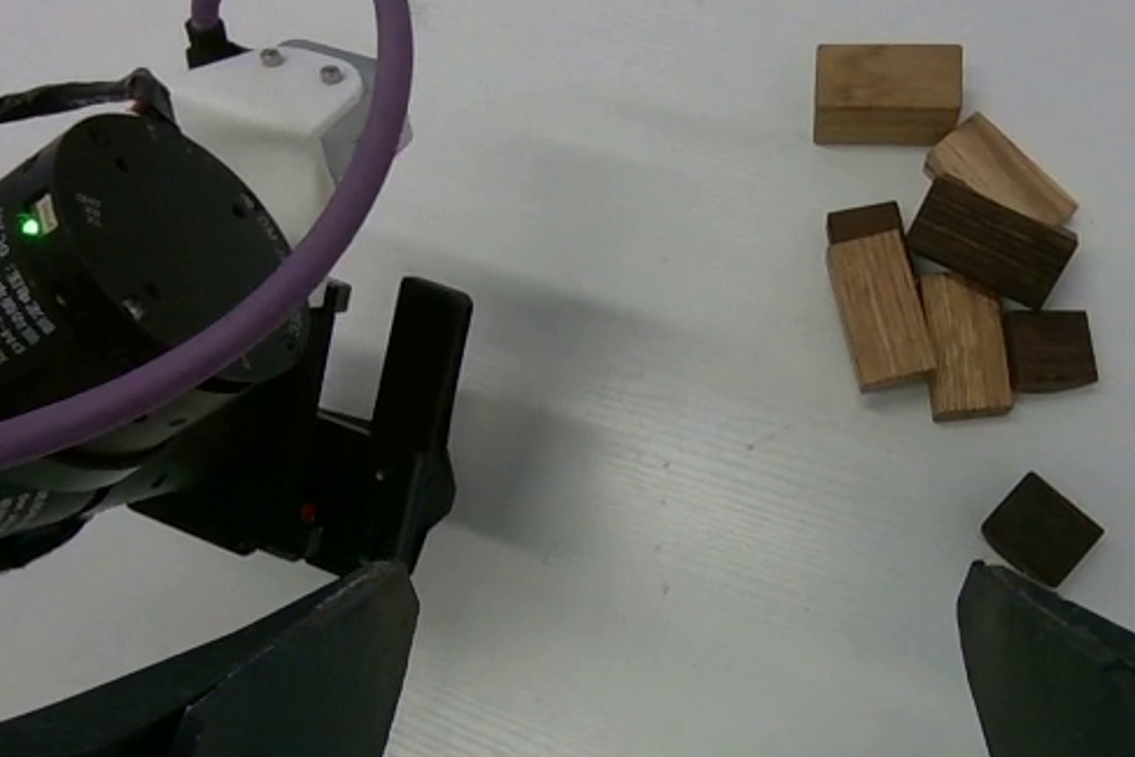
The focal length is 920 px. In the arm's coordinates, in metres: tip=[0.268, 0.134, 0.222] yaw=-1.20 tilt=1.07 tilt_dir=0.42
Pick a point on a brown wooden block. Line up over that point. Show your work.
Brown wooden block: at (882, 92)
Spot straight below the gripper: (745, 622)
Offset right in the picture ≈ 0.062 m
Offset up in the picture ≈ 0.211 m
Picture right, in the arm's axes = (cos(yaw), sin(yaw)) = (cos(-1.20), sin(-1.20)) = (0.362, -0.932)
Picture up, in the arm's axes = (-sin(yaw), cos(yaw)) = (0.932, 0.362)
Move = offset right * picture right + offset up * picture up = 0.062 * (0.362, -0.932) + 0.211 * (0.932, 0.362) = (0.219, 0.019) m
Goal = tip + move = (0.268, 0.134) + (0.219, 0.019) = (0.487, 0.153) m
Length of the move = sqrt(0.219^2 + 0.019^2) = 0.220 m
Lined up before moving (within 0.02 m)? 0.220 >= 0.02, so no
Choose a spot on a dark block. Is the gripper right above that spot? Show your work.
Dark block: at (1038, 529)
Spot straight below the gripper: (745, 622)
Offset right in the picture ≈ 0.111 m
Offset up in the picture ≈ 0.033 m
Picture right, in the arm's axes = (cos(yaw), sin(yaw)) = (cos(-1.20), sin(-1.20)) = (0.362, -0.932)
Picture up, in the arm's axes = (-sin(yaw), cos(yaw)) = (0.932, 0.362)
Move = offset right * picture right + offset up * picture up = 0.111 * (0.362, -0.932) + 0.033 * (0.932, 0.362) = (0.071, -0.092) m
Goal = tip + move = (0.268, 0.134) + (0.071, -0.092) = (0.339, 0.042) m
Length of the move = sqrt(0.071^2 + (-0.092)^2) = 0.116 m
Lined up (within 0.02 m)? 0.116 >= 0.02, so no
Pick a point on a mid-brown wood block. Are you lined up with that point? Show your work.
Mid-brown wood block: at (1052, 359)
Spot straight below the gripper: (745, 622)
Offset right in the picture ≈ 0.122 m
Offset up in the picture ≈ 0.098 m
Picture right, in the arm's axes = (cos(yaw), sin(yaw)) = (cos(-1.20), sin(-1.20)) = (0.362, -0.932)
Picture up, in the arm's axes = (-sin(yaw), cos(yaw)) = (0.932, 0.362)
Move = offset right * picture right + offset up * picture up = 0.122 * (0.362, -0.932) + 0.098 * (0.932, 0.362) = (0.136, -0.078) m
Goal = tip + move = (0.268, 0.134) + (0.136, -0.078) = (0.404, 0.056) m
Length of the move = sqrt(0.136^2 + (-0.078)^2) = 0.157 m
Lined up (within 0.02 m)? 0.157 >= 0.02, so no
